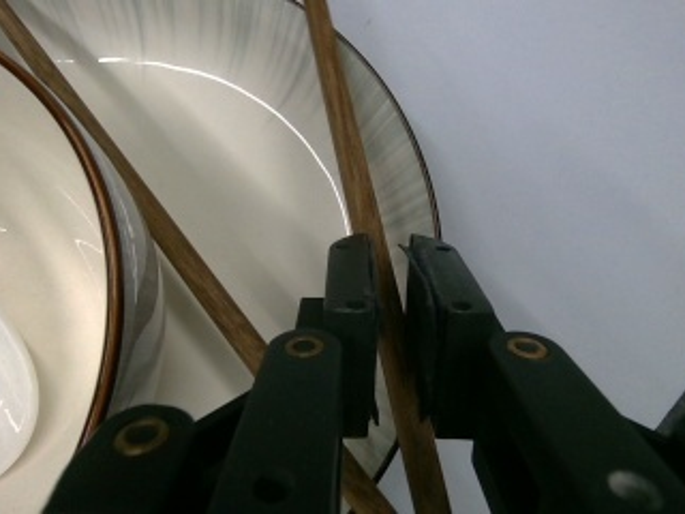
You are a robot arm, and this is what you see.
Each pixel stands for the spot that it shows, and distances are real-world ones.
Next, the distance between the spot at (489,288) and the spot at (140,234). Round it. 11cm
Which lies at the greater depth: the spot at (501,191) or the plate at (399,138)? the spot at (501,191)
Give the 3D distance separating the spot at (99,22) and the spot at (579,28). Round it. 16cm
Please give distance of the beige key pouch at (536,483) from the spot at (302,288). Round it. I can't spot any beige key pouch.
Give a pixel on a bowl, and its distance along the optical axis in centimetres. (54,161), 11cm
